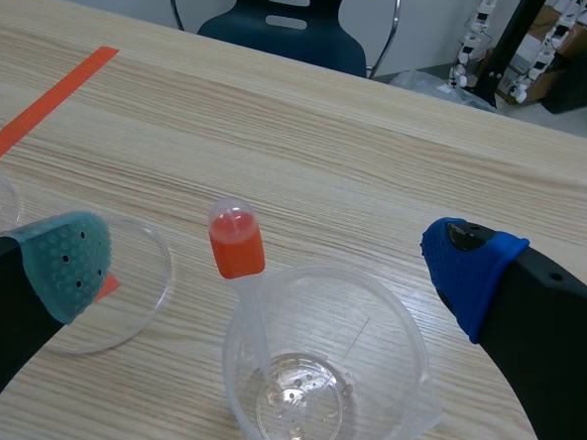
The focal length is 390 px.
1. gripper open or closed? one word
Open
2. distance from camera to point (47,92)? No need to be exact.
347 millimeters
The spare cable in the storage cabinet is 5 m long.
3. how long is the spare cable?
The spare cable is 5 m long.
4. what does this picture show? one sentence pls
A gripper's view of a dropper holding red-orange liquid, resting in a clear beaker on a wood-grain table.
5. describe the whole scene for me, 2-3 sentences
Two black gripper fingers, one with a teal cover and one wrapped in blue, reach in over a light wood-grain table. Between them a plastic dropper with red-orange liquid in its bulb stands in a clear beaker, and a clear round dish sits to the left near some red-orange tape. A dark blue chair is behind the table.
